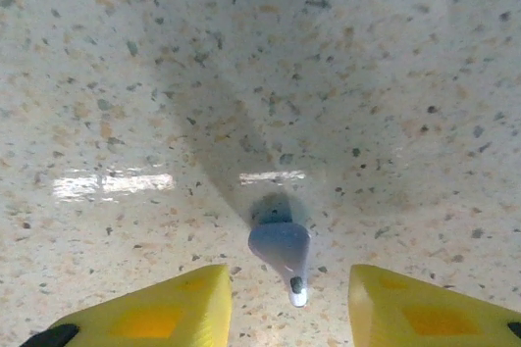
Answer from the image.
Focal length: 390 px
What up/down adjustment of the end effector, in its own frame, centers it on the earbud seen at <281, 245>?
0.3 centimetres up

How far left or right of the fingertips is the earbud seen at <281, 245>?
0.2 centimetres left

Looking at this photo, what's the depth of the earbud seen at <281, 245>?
approx. 10.1 centimetres

